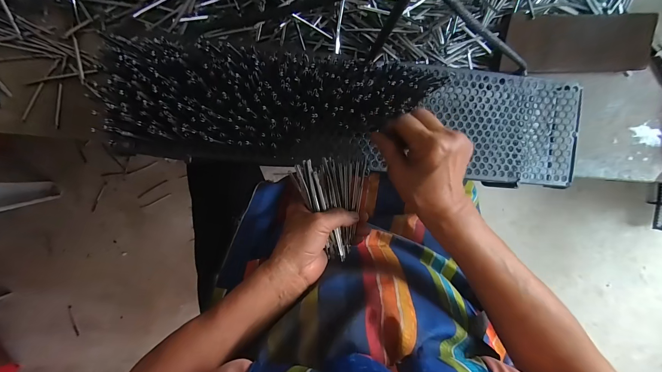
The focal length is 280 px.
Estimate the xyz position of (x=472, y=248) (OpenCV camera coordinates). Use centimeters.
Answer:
(14.1, 6.2, 28.3)

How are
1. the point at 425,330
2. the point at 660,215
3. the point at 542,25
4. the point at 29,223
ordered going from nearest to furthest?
1. the point at 425,330
2. the point at 542,25
3. the point at 29,223
4. the point at 660,215

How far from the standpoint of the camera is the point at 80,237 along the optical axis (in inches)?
34.73

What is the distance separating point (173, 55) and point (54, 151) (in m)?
0.834

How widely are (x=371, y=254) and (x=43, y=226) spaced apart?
1.061 m

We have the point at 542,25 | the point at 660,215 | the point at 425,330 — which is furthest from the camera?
the point at 660,215

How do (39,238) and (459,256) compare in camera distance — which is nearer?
(459,256)

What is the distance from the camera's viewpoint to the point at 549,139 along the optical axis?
40.0 cm

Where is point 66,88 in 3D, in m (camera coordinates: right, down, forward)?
(-0.374, -0.138, 0.401)

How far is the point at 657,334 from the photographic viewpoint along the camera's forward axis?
1.163 metres

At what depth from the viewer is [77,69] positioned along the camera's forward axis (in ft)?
1.308

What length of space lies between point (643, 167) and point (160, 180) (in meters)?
1.159

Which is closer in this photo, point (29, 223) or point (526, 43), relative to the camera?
point (526, 43)

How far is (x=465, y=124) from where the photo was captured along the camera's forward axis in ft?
1.264

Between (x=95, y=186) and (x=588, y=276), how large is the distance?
1.777m

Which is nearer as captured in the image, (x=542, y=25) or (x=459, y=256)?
(x=459, y=256)

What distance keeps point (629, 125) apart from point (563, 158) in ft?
0.713

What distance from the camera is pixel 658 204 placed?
41.62 inches

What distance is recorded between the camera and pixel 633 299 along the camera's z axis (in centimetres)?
112.8

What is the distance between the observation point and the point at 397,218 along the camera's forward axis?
0.458 metres

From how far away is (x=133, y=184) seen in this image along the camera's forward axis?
0.899 m

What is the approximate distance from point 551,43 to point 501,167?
251mm

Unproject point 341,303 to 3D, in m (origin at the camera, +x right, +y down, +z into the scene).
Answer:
(0.010, 0.120, 0.289)
